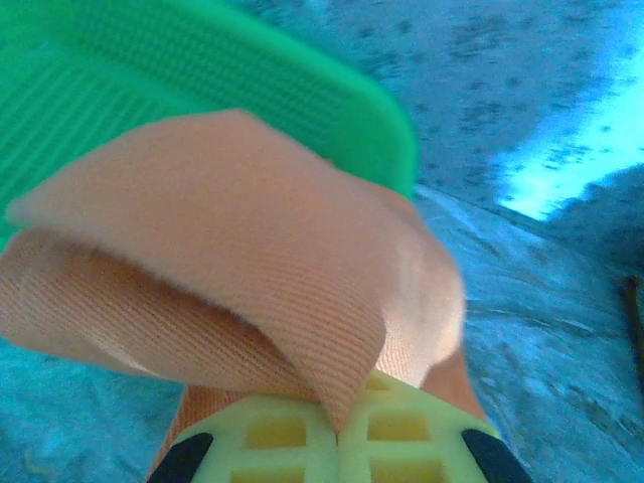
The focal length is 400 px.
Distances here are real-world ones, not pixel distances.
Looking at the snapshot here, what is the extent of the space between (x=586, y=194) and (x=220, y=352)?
0.523 meters

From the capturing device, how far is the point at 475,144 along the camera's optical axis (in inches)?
16.85

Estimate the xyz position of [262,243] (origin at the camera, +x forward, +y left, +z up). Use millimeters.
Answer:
(75, 12, 0)

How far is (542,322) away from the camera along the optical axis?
44.2cm

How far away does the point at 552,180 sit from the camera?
0.457 m

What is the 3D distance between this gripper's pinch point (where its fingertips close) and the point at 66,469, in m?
0.238

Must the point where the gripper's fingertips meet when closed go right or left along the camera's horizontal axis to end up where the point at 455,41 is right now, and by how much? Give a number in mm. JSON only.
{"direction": "right", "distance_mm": 109}

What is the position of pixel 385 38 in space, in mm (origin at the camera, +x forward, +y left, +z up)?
(343, -52, 178)

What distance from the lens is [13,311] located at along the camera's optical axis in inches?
2.90

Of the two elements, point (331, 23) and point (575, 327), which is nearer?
point (331, 23)

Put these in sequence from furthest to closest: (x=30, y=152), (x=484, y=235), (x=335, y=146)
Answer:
(x=484, y=235)
(x=335, y=146)
(x=30, y=152)

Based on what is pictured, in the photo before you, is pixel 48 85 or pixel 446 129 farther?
pixel 446 129

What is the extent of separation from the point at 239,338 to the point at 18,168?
0.321 m

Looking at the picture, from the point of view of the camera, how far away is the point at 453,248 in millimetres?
441

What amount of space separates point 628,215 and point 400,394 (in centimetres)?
55.6

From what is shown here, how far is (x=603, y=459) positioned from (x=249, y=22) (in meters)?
0.530

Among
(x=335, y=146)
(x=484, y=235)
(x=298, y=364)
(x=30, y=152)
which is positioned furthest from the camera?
(x=484, y=235)

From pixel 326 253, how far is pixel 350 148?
0.311 metres

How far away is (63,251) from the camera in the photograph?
78 millimetres

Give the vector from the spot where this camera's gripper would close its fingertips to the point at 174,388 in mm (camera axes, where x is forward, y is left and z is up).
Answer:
(183, 109, -68)

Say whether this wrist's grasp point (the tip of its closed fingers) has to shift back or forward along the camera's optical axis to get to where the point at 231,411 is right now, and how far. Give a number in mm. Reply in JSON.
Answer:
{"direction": "back", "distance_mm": 23}

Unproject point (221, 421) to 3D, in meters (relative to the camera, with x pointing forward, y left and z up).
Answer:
(0.067, 0.018, -0.031)

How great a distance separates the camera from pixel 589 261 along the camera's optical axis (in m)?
0.526

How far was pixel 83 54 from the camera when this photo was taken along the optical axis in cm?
34.9

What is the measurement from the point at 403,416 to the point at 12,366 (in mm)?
283

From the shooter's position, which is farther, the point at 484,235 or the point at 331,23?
the point at 484,235

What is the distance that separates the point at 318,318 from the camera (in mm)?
69
